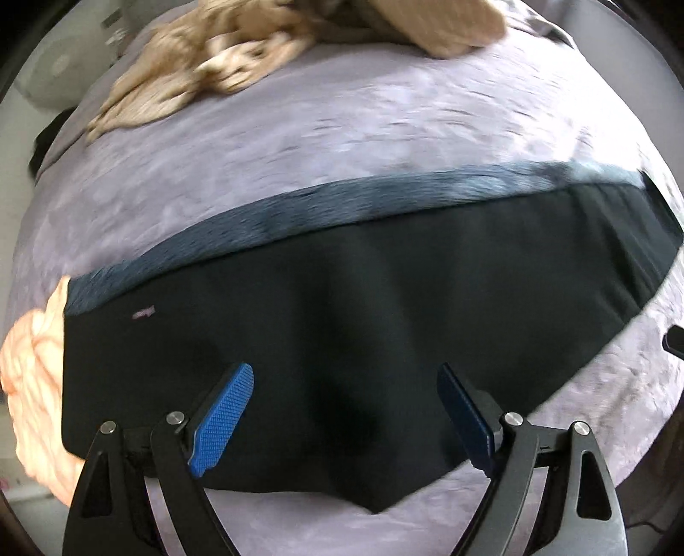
- How far does the spot at pixel <209, 319> lie from the point of view of this shot?
A: 249 mm
B: 156 mm
- B
- What distance separates the spot at pixel <430, 337> from the camera?
A: 80 mm
B: 42 mm
C: 153 mm
D: 293 mm
- C
- Find the depth of the spot at pixel <402, 261>.
A: 329 mm
B: 165 mm
C: 83 mm
- B
- Q: distance between the spot at pixel <402, 261> and the spot at pixel <499, 223>?
A: 84 mm
B: 44 mm
C: 23 mm
D: 12 mm
- A
